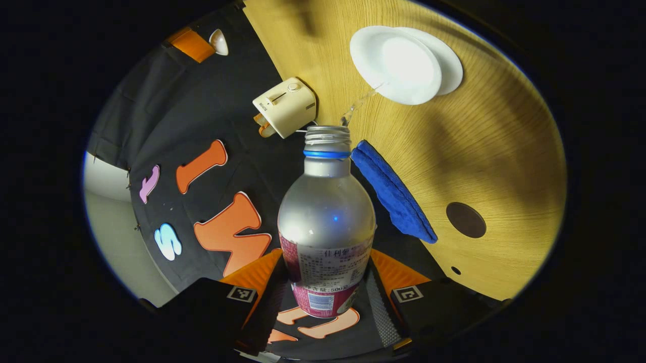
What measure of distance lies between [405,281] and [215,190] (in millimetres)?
594

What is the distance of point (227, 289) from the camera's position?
0.057 meters

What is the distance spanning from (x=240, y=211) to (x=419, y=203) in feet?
1.577

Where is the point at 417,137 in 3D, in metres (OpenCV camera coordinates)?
(0.127, -0.073, 0.183)

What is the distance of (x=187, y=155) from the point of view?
1.756 feet

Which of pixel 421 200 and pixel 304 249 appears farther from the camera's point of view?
pixel 421 200

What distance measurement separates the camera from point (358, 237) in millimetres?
80

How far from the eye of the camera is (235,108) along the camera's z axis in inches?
22.00

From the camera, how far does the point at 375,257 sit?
4.32 inches

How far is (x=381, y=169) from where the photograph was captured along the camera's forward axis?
1.040 ft

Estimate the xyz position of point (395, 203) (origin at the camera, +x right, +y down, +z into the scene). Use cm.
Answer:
(16.7, 4.9, 34.1)

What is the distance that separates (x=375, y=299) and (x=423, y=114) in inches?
7.99

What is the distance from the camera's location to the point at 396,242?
15.81 inches

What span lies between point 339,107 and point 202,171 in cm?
55.0

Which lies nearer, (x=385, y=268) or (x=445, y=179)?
(x=385, y=268)

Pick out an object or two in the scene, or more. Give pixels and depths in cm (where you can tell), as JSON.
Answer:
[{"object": "teacup", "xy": [396, 64]}, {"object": "coaster", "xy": [465, 220]}, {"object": "bottle", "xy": [327, 212], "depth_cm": 7.8}]

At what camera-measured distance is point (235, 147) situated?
563 millimetres

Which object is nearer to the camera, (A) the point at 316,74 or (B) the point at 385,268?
(B) the point at 385,268
